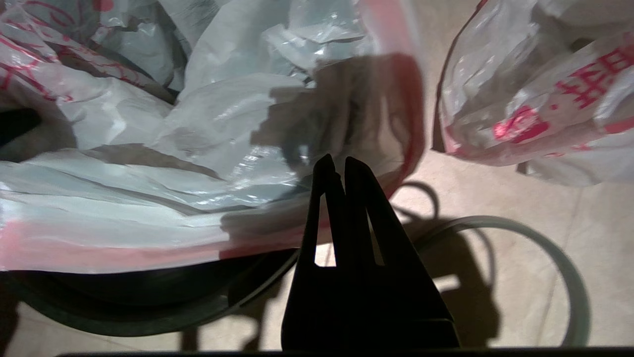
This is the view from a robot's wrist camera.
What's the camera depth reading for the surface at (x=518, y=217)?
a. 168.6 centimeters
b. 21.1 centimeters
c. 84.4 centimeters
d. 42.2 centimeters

d. 42.2 centimeters

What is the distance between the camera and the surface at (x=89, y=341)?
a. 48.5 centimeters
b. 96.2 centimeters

a. 48.5 centimeters

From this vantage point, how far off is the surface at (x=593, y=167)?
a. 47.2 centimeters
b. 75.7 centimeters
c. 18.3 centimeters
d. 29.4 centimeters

d. 29.4 centimeters

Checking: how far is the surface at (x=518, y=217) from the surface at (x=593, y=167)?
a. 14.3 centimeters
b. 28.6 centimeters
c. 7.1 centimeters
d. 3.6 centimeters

a. 14.3 centimeters

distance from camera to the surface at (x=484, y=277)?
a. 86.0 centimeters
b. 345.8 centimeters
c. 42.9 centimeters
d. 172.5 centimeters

c. 42.9 centimeters

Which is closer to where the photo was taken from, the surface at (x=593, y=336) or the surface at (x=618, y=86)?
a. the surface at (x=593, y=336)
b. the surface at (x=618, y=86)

b. the surface at (x=618, y=86)

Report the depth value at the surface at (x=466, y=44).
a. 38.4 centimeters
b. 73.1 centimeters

a. 38.4 centimeters

